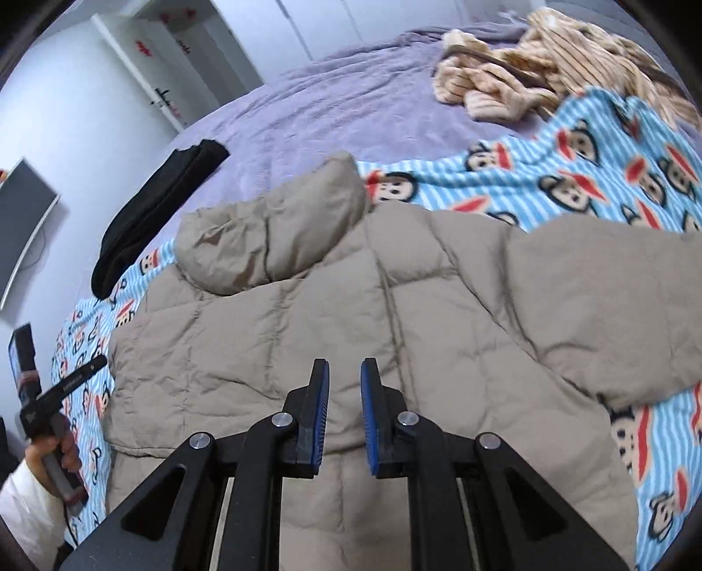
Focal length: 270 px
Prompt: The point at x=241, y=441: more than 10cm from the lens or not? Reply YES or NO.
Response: NO

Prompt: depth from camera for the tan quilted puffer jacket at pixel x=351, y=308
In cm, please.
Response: 20.5cm

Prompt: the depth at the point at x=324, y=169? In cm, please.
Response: 24.3cm

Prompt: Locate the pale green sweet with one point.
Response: Not in this picture

